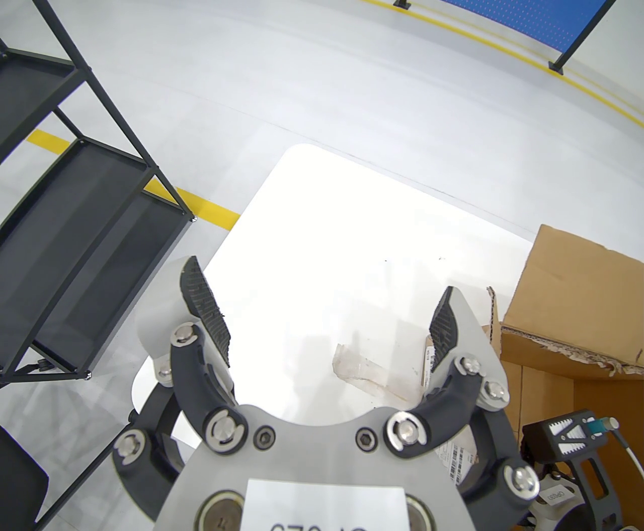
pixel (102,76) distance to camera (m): 1.427
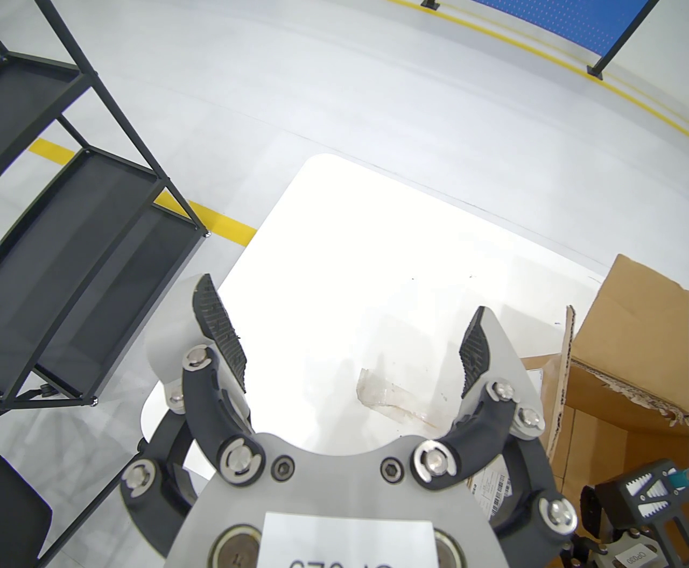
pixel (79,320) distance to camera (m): 0.939
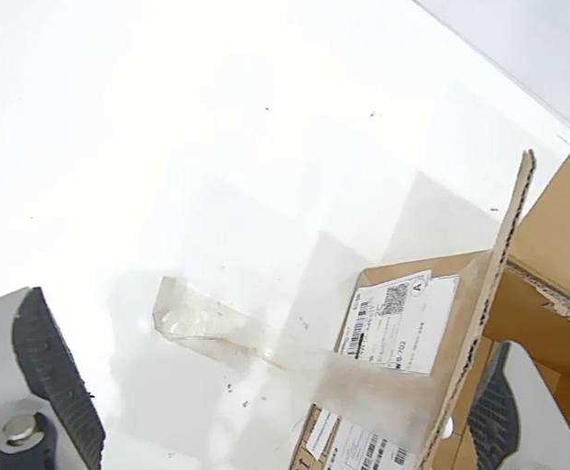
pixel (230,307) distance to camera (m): 0.386
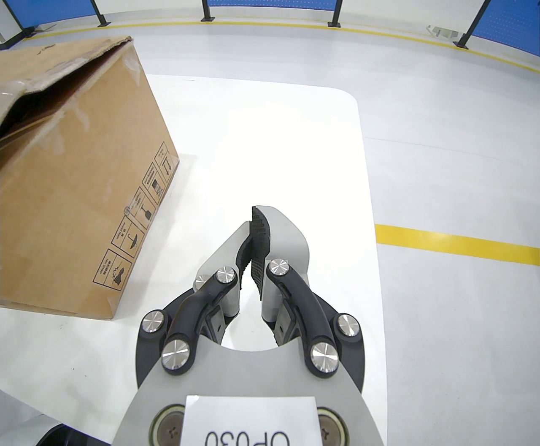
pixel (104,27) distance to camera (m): 2.268
